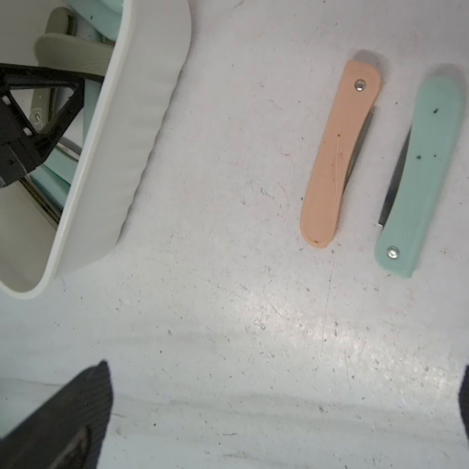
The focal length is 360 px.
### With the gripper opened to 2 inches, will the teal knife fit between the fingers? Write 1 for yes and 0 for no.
1

